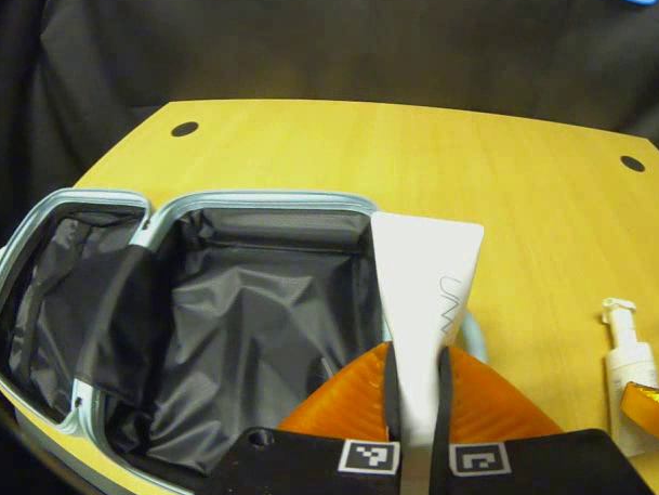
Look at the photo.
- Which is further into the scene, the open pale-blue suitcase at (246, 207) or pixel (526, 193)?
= pixel (526, 193)
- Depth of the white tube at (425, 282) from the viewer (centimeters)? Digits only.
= 14.4
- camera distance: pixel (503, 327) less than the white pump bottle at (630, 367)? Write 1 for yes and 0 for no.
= 0
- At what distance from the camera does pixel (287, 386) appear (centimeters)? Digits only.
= 25.7
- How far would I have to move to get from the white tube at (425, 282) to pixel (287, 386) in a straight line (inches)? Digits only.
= 6.9
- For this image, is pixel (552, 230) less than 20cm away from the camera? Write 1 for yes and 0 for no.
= 0
